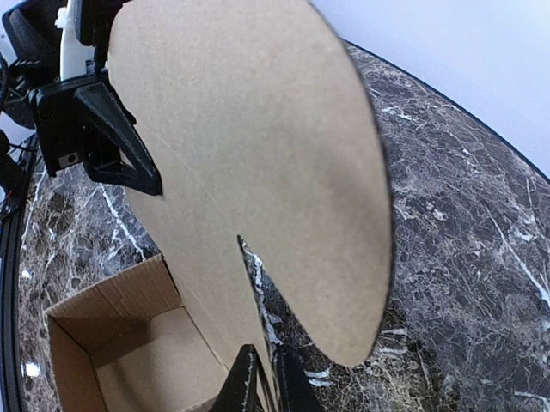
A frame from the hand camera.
[request] Which is at a greater distance from the camera, the surface at x=418, y=90 or the surface at x=65, y=336?
[reply] Of the surface at x=418, y=90 and the surface at x=65, y=336, the more remote from the camera is the surface at x=418, y=90.
[request] What is the depth value of the surface at x=72, y=339?
[reply] The surface at x=72, y=339 is at a depth of 0.197m.
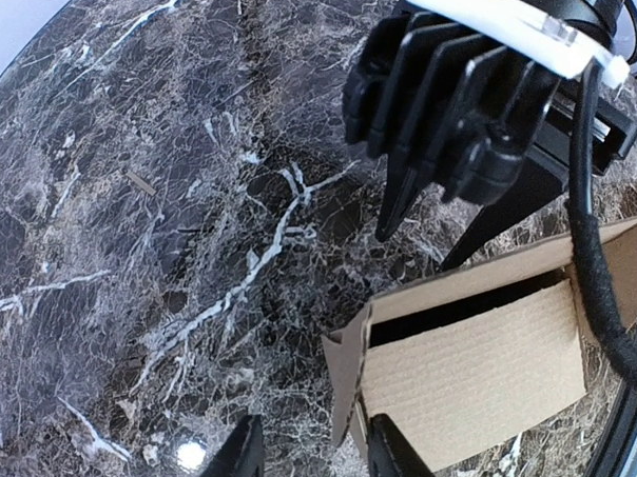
[request] Which is at a greater distance from the camera, the surface at x=418, y=133 or the surface at x=170, y=310?
[reply] Of the surface at x=418, y=133 and the surface at x=170, y=310, the more remote from the camera is the surface at x=170, y=310.
[request] What is the depth value of the surface at x=275, y=28?
[reply] The surface at x=275, y=28 is at a depth of 0.289m.
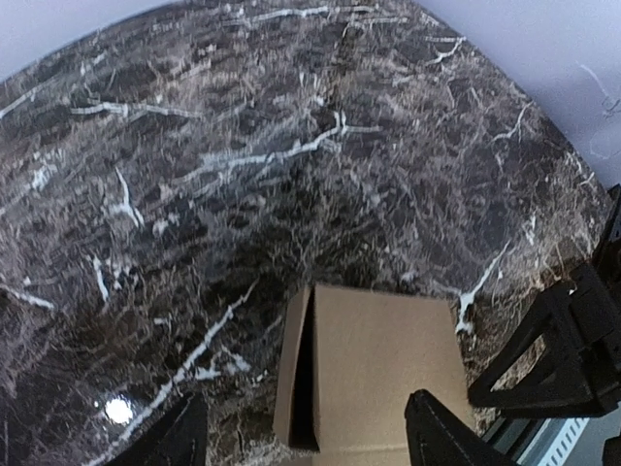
[request] Which is at a greater distance from the camera, the surface at x=109, y=95 or the surface at x=487, y=431?
[reply] Of the surface at x=109, y=95 and the surface at x=487, y=431, the more remote from the camera is the surface at x=109, y=95.
[request] What is the depth value of the surface at x=233, y=101?
[reply] The surface at x=233, y=101 is at a depth of 0.342m.
